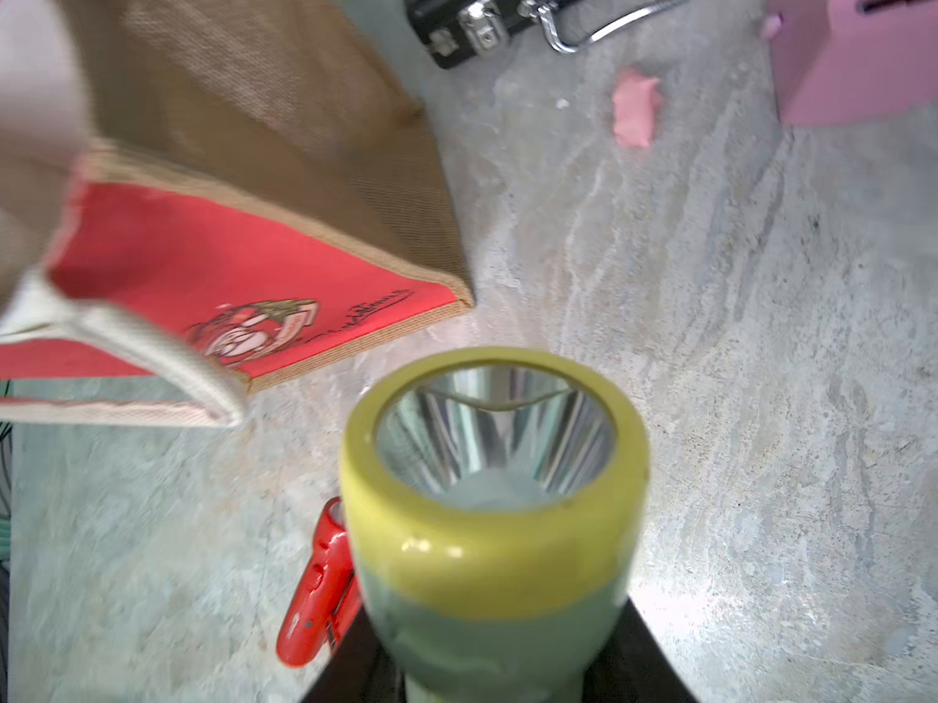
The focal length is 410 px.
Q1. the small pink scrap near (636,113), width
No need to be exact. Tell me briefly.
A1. Approximately 3 cm.

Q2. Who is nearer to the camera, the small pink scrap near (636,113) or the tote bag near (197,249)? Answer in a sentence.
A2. The closer one is the tote bag.

